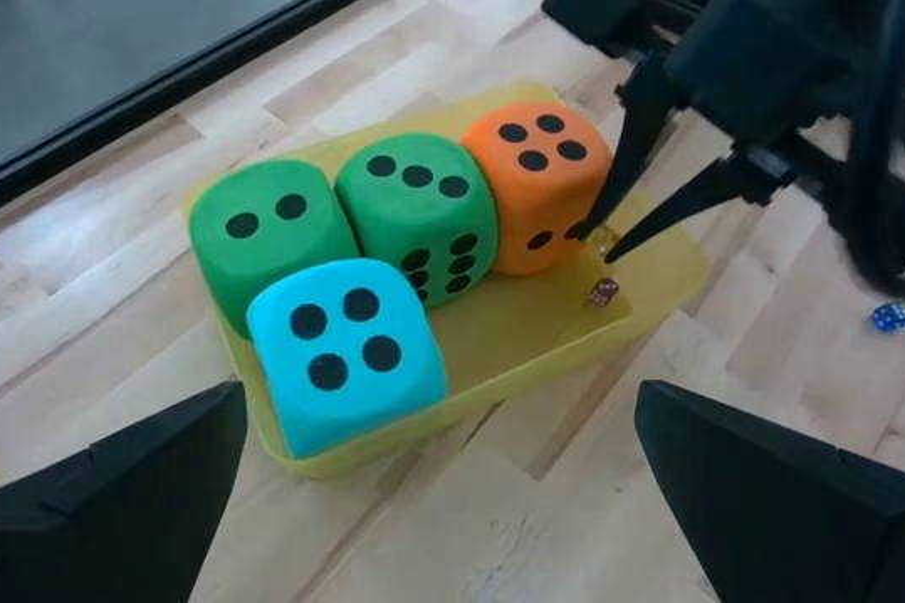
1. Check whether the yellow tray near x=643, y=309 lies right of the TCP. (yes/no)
yes
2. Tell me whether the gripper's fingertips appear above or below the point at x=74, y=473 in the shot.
above
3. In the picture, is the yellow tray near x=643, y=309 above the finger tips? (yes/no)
yes
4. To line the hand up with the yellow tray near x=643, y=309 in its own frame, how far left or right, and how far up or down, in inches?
right 5.9 inches, then down 2.7 inches
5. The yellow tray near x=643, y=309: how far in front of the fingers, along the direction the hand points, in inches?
9.2 inches
